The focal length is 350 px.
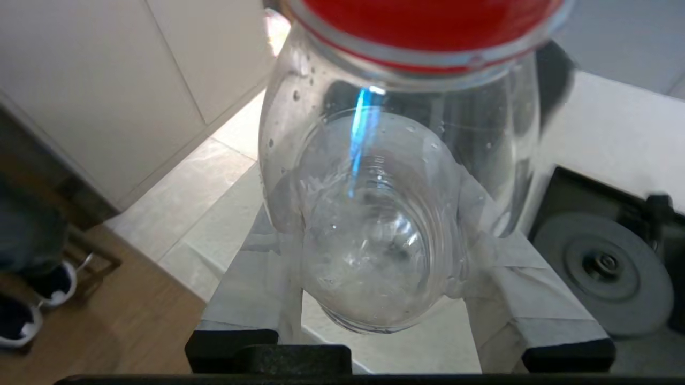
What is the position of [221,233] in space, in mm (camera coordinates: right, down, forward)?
(-151, 47, 442)

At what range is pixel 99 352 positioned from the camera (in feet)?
3.790

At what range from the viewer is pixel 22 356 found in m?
1.163

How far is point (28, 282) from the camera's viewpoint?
3.541ft

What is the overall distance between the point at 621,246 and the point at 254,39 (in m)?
1.716

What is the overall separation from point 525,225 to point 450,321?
157 millimetres

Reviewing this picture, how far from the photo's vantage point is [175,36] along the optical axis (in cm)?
133.7

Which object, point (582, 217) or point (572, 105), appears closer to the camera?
point (582, 217)

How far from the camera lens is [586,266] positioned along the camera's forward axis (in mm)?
378

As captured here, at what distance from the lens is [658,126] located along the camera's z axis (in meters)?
0.529

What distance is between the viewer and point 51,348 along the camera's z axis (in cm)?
117.2

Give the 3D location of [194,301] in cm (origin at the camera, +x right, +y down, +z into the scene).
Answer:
(-51.9, 37.3, 123.5)

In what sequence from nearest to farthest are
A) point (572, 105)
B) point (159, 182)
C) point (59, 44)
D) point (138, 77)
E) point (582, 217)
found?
point (582, 217) → point (572, 105) → point (59, 44) → point (138, 77) → point (159, 182)

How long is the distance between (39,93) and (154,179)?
0.539 meters

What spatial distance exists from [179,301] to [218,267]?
0.971 m

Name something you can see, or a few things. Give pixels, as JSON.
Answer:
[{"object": "red-capped water bottle", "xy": [375, 214]}]

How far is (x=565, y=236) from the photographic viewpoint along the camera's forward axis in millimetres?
402

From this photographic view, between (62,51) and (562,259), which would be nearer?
(562,259)
